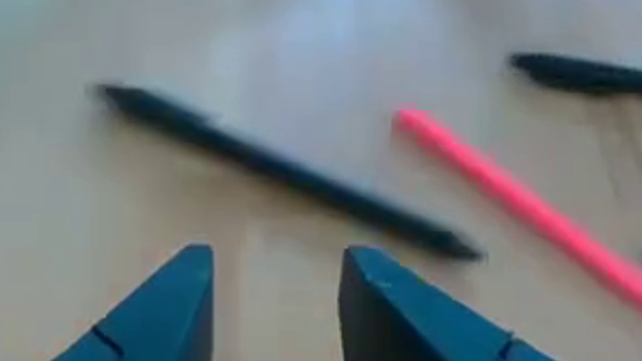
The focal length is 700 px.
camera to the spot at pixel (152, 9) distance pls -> About 25.4 cm.
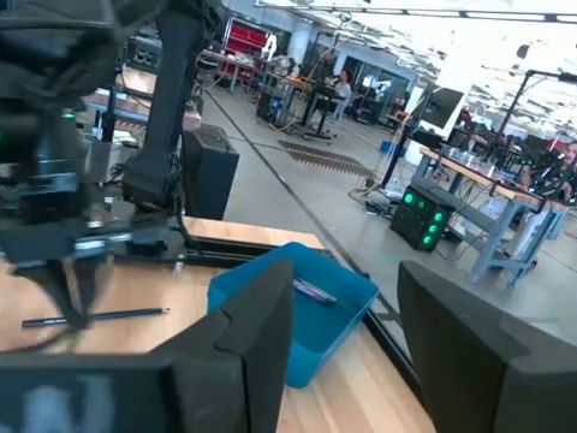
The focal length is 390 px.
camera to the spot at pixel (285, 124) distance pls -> About 612.4 cm.
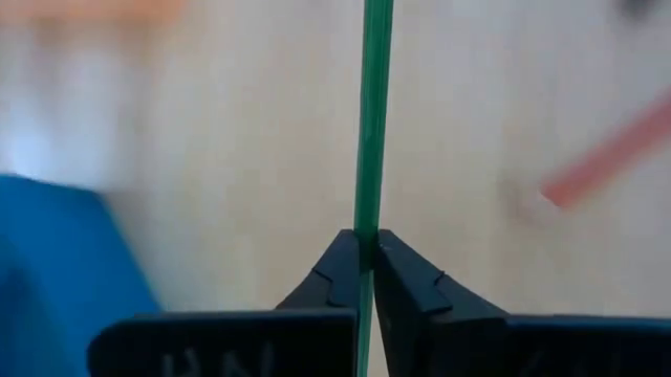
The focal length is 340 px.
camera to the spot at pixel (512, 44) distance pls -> About 17.3 cm.
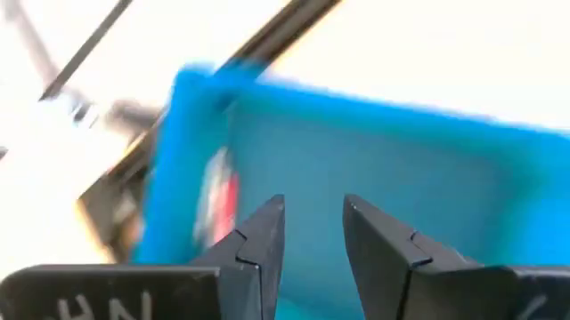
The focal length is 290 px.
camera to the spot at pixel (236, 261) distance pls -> About 6.0 cm.
